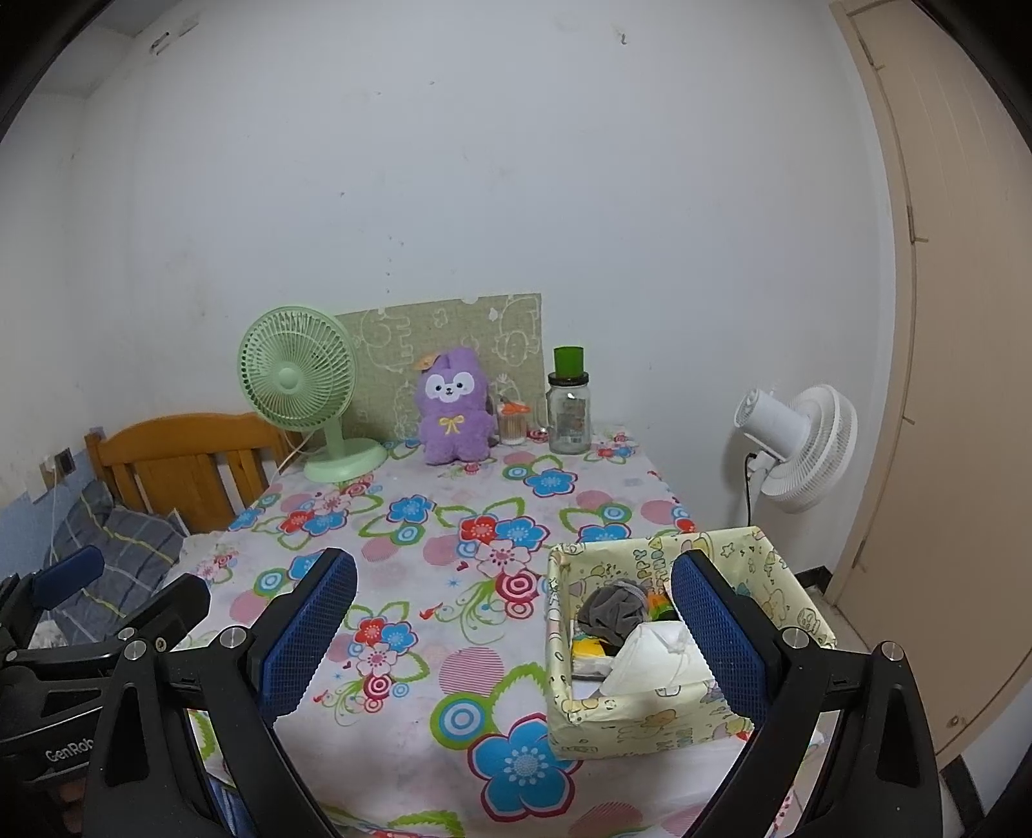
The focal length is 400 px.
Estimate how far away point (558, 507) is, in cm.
55.1
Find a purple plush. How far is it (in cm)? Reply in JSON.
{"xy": [456, 426], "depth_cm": 69.3}
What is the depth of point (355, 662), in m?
0.313
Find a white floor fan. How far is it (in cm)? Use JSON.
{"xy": [807, 438], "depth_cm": 64.2}
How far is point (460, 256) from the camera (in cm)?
70.6
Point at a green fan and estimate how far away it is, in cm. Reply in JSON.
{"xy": [295, 365], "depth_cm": 54.5}
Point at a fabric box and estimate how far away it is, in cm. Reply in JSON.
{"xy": [661, 720], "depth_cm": 17.7}
